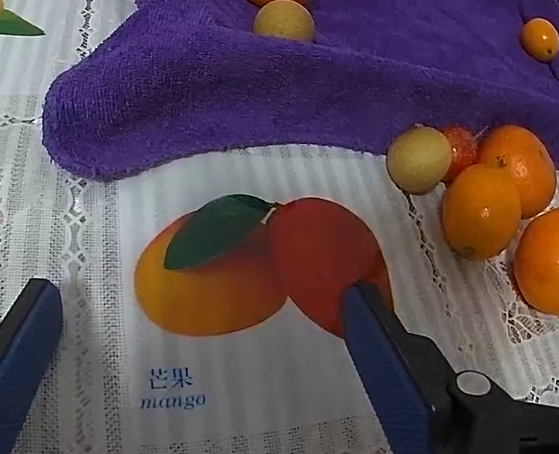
From where the picture was taken, the purple towel @ (366, 61) is about 15.9cm away.
Point (249, 285) is farther from the camera than point (419, 356) by 5.2cm.
The actual distance between the purple towel @ (366, 61) and point (190, 332) is close to 10.8cm.
From the lens, point (192, 54) is about 13.7cm away.
